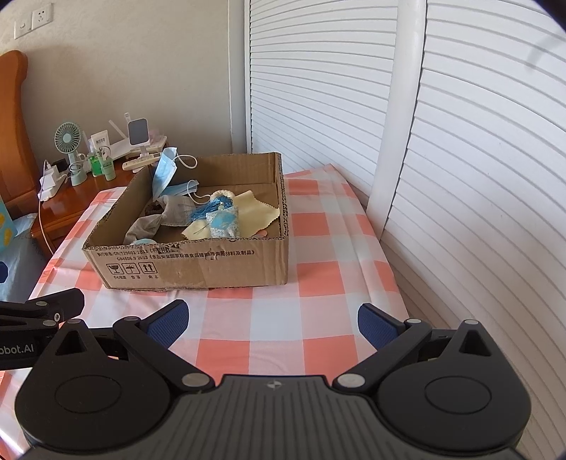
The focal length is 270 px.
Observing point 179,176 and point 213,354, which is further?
point 179,176

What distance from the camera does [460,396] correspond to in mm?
46

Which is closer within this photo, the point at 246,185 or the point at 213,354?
the point at 213,354

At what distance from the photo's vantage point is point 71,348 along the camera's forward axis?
6.9 cm

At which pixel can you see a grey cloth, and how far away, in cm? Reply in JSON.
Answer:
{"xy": [155, 220], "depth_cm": 33.1}

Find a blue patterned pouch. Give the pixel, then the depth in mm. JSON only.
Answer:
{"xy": [224, 220], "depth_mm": 339}

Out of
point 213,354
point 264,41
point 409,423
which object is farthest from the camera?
point 264,41

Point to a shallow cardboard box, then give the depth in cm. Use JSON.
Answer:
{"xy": [198, 264], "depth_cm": 27.6}

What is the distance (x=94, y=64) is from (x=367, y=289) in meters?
1.051

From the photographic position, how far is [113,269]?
276 mm

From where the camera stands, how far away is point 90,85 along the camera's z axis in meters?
0.639

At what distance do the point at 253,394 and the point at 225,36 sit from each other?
107.6 centimetres

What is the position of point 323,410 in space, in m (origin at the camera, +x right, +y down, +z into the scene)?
(0.011, 0.038, 0.050)

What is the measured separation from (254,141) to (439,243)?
0.828m

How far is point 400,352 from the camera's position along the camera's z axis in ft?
0.238

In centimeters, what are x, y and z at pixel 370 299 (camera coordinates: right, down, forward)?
(11.2, 6.8, 29.5)

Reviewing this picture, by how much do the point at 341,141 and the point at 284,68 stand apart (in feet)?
1.002

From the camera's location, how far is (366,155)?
18.08 inches

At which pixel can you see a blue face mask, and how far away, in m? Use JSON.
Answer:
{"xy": [164, 174], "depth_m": 0.416}

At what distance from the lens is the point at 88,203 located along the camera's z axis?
0.574 m

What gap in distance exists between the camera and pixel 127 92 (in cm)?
73.2

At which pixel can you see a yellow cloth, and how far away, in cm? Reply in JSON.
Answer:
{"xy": [253, 212], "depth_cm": 39.4}
